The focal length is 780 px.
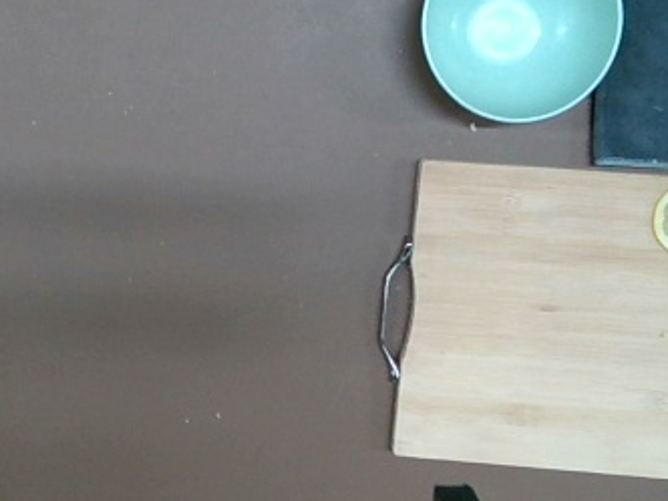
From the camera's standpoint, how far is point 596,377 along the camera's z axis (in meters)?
0.627

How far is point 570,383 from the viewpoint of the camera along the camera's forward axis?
627 mm

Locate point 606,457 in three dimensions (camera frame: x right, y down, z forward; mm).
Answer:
(212, 162, 640)

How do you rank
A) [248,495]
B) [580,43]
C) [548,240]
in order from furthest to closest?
[248,495] → [548,240] → [580,43]

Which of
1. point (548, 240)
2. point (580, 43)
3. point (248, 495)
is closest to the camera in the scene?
point (580, 43)

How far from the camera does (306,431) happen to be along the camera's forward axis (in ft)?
2.101

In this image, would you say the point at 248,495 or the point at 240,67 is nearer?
the point at 240,67

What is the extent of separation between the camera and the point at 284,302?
61.9 centimetres

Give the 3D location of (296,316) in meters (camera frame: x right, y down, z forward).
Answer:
(-0.031, 0.052, 0.621)

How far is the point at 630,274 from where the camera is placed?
2.005 ft

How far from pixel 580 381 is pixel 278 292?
0.243 metres

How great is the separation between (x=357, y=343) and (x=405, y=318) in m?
0.043

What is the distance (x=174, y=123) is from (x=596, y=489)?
1.458 feet

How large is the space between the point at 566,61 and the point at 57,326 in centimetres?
43.8

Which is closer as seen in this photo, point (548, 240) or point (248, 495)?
point (548, 240)

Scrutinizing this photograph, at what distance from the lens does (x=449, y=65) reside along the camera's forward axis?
563 millimetres

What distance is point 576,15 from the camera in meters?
0.555

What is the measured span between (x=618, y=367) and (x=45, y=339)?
0.453 metres

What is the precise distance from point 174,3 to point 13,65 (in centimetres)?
13.4

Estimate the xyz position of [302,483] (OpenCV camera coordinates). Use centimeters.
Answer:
(-2.7, 19.2, 64.9)

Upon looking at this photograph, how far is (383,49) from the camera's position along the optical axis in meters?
0.582

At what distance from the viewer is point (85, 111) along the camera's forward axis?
582 millimetres

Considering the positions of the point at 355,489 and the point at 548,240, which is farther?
the point at 355,489
